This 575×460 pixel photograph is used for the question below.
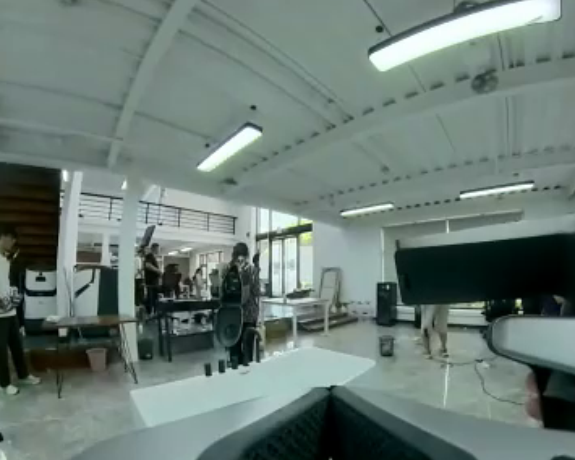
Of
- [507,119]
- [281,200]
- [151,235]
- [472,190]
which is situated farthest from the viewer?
[281,200]

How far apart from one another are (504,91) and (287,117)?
2.009m

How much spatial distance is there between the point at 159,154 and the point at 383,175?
10.607ft

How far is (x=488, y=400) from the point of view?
4.647ft

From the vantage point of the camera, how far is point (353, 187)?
4219 millimetres

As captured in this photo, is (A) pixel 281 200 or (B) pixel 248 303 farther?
(A) pixel 281 200

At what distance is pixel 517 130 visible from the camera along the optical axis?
207.7 cm

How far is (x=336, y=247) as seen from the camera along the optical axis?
5396mm

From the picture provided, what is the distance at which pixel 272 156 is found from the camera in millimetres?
3320

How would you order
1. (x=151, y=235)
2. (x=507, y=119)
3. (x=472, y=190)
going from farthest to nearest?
(x=151, y=235) > (x=472, y=190) > (x=507, y=119)

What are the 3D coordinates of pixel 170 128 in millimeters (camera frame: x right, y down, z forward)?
(-1306, -1143, 2644)

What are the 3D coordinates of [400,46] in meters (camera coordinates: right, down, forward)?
(0.613, -1.110, 1.207)

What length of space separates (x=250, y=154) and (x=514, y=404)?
159.17 inches

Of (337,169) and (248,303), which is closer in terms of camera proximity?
(248,303)

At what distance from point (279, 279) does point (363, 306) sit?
1921mm

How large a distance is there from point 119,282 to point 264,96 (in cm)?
295.1

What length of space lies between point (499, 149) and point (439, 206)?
6.461 feet

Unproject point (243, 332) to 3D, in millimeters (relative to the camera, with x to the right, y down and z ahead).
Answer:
(-476, 1051, 2407)

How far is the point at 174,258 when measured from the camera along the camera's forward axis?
15.407ft

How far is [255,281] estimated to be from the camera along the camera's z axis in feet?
8.837

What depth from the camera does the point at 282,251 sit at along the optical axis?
5145mm

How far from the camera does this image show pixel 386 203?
4.058 meters

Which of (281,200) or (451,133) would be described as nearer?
(451,133)
